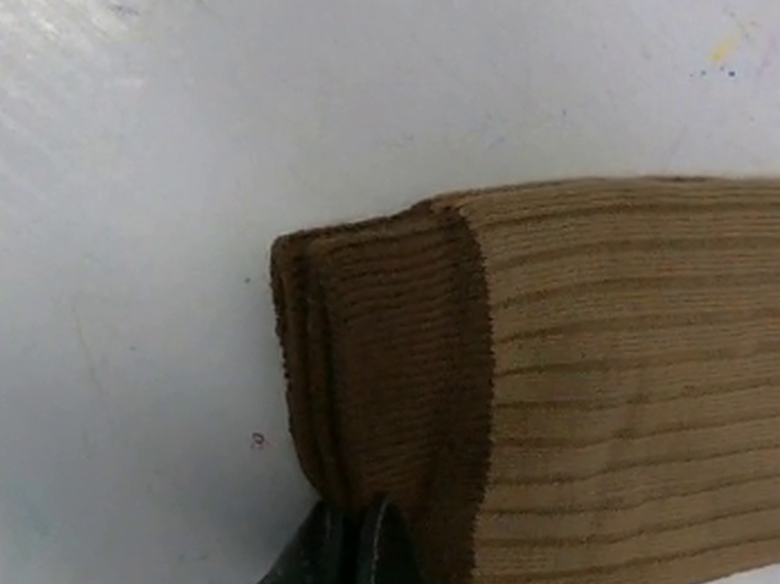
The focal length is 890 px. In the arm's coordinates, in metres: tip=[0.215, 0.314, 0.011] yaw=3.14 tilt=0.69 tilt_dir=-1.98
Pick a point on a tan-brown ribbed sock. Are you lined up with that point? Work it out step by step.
Tan-brown ribbed sock: at (618, 393)
Going straight down, the gripper lands at: (349, 517)
Offset right in the image ≈ 0.050 m
Offset up in the image ≈ 0.019 m
Image right, in the arm's axes = (cos(yaw), sin(yaw)) = (cos(3.14), sin(3.14)) = (-1.000, 0.002)
Image up, in the arm's axes = (-sin(yaw), cos(yaw)) = (-0.002, -1.000)
Move = offset right × image right + offset up × image up = 0.050 × (-1.000, 0.002) + 0.019 × (-0.002, -1.000) = (-0.050, -0.019) m
Goal = tip + move = (0.215, 0.314) + (-0.050, -0.019) = (0.165, 0.295) m
Length of the move = √((-0.050)² + (-0.019)²) = 0.053 m
Lined up (within 0.02 m)? 0.053 ≥ 0.02, so no
